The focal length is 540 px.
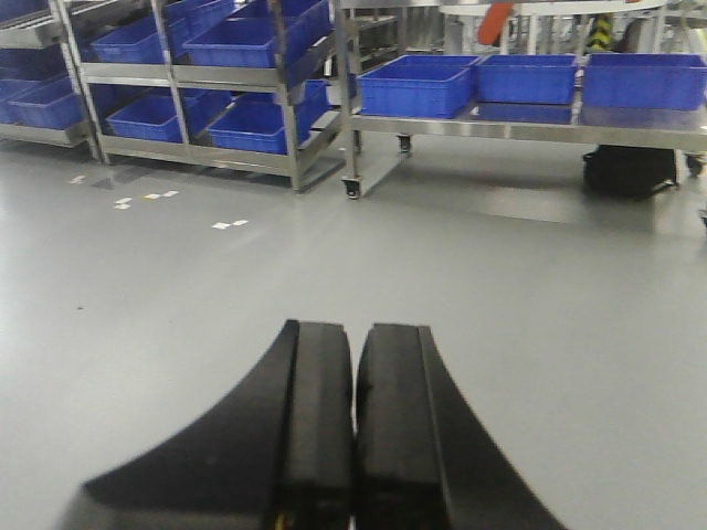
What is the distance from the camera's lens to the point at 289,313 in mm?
1678

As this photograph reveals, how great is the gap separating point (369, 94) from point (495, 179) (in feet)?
2.361

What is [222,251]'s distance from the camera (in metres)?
2.041

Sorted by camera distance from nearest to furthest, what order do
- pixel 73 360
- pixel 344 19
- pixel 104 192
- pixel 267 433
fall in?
pixel 267 433
pixel 73 360
pixel 344 19
pixel 104 192

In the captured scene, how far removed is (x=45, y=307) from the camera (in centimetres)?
177.3

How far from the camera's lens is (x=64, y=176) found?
2.870 m

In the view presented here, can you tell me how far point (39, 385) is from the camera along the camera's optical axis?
1.444 metres

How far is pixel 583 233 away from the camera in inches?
78.72

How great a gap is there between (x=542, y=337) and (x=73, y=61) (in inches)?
102.82

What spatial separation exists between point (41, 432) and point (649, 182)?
224.3cm

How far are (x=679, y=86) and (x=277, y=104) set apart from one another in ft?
5.648

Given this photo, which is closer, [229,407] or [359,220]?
[229,407]

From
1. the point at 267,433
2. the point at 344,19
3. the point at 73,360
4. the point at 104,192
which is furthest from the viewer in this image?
the point at 104,192

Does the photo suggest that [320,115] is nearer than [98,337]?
No

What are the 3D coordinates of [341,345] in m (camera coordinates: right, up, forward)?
(0.000, -0.023, 0.121)

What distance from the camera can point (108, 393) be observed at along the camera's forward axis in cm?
140.5

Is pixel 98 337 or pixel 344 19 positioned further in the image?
pixel 344 19

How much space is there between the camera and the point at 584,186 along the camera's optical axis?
2381 millimetres

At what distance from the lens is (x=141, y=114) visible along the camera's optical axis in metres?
2.988

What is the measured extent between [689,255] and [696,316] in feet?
1.178

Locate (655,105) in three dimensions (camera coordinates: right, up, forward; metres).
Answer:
(1.218, 0.525, 2.128)

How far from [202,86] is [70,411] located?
1600mm

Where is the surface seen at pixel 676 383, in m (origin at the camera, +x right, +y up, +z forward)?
(0.808, -0.345, 1.322)
